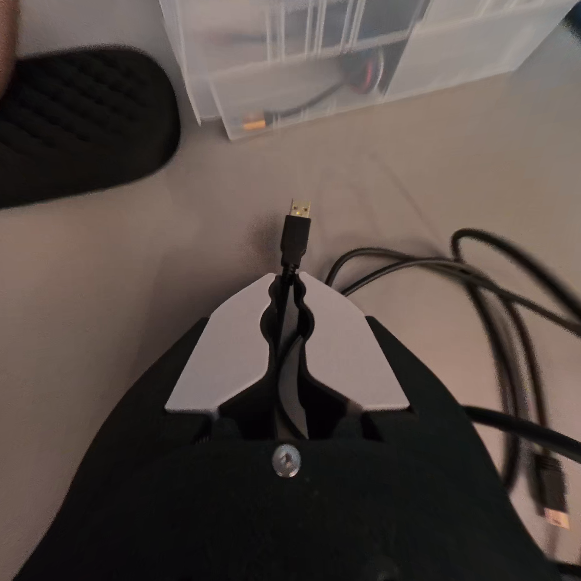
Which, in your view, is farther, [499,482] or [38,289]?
[38,289]

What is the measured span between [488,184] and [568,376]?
0.144m

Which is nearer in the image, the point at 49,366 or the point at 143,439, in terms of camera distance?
the point at 143,439

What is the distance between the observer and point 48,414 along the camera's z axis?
0.144m

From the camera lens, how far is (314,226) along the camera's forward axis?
0.588 ft

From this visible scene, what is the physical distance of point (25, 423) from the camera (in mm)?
142

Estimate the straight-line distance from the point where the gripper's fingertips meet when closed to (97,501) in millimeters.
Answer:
115

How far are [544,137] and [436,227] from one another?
0.134m

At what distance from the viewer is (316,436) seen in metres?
0.141

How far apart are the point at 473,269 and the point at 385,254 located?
56 mm

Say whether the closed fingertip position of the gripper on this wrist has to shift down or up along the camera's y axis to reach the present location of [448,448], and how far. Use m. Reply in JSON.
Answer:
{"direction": "down", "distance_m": 0.043}

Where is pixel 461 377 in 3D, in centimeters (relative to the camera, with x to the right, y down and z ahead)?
(10.7, 5.5, 15.3)

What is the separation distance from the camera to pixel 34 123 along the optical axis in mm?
178

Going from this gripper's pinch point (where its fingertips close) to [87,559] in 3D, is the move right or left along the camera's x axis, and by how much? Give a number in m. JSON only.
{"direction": "left", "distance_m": 0.031}

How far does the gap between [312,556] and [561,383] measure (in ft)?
0.660

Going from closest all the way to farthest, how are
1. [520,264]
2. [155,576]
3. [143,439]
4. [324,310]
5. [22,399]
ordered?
[155,576] → [143,439] → [324,310] → [22,399] → [520,264]

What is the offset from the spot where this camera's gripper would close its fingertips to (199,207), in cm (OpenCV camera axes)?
(-6.7, -5.6, 3.7)

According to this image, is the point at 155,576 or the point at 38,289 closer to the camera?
the point at 155,576

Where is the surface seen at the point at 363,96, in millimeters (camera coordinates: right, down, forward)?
(59, -156, 196)

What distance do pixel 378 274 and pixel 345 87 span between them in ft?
0.474

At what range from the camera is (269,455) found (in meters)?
0.051

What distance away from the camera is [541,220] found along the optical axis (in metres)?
0.183

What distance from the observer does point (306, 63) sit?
0.511 ft

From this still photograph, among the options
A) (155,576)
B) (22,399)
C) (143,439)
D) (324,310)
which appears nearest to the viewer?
(155,576)

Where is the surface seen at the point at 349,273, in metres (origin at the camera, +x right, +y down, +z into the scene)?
(0.042, -0.012, 0.170)

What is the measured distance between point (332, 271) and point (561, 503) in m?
0.172

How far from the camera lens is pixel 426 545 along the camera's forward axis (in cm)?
4.0
